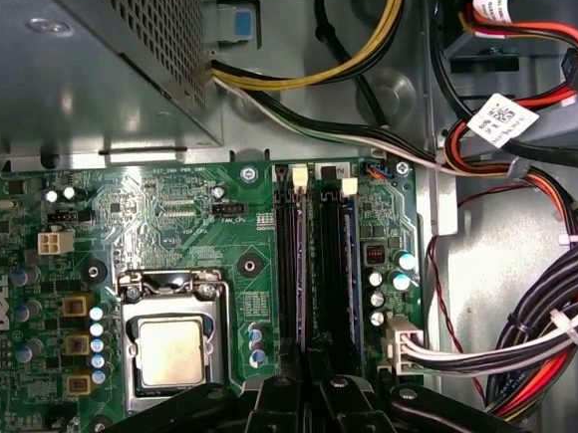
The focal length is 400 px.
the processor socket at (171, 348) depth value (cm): 18.3
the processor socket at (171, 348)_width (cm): 3.1
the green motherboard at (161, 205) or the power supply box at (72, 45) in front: power supply box
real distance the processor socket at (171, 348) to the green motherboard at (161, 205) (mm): 67
